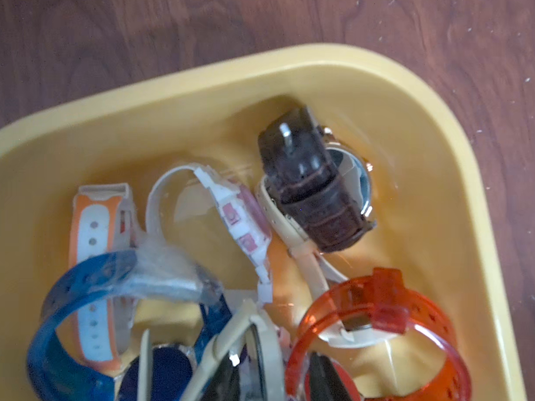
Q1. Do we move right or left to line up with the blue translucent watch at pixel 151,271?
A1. With the gripper as reference, the blue translucent watch at pixel 151,271 sits to the left.

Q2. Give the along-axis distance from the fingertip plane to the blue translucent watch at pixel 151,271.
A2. Only counting the approach direction, the blue translucent watch at pixel 151,271 is forward of the fingertip plane by 16 millimetres.

